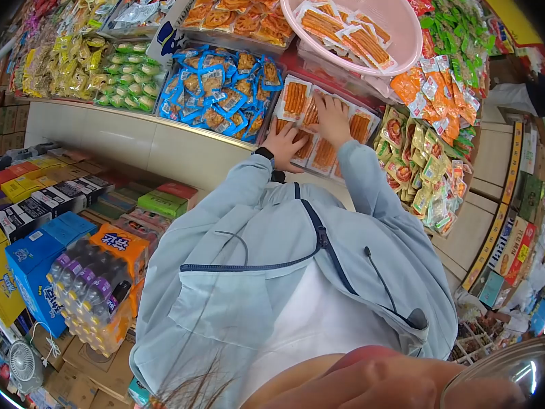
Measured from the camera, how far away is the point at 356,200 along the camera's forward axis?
0.435 metres

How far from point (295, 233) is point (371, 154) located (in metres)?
0.314

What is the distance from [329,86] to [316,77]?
0.044 meters

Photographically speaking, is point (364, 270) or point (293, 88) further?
point (293, 88)

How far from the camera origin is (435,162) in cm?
48.8

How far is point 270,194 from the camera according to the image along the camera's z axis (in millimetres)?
483

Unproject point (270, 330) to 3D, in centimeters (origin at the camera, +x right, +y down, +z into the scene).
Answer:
(-0.1, 10.2, 14.9)

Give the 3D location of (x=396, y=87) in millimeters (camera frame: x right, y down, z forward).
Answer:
(306, -290, 393)

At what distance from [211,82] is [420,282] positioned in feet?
1.844

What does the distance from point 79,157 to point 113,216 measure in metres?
1.012

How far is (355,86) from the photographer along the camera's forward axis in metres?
0.483

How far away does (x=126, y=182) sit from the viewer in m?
1.145

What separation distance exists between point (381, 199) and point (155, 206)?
3.411 ft

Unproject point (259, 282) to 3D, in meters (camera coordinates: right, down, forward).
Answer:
(-0.011, 0.069, 0.179)

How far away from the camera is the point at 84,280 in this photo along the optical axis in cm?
40.5

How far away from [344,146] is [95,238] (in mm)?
878

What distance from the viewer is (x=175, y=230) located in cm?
25.1

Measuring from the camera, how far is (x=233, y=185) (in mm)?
397

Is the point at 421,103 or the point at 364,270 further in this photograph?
the point at 421,103

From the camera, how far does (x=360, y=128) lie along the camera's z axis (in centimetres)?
54.7
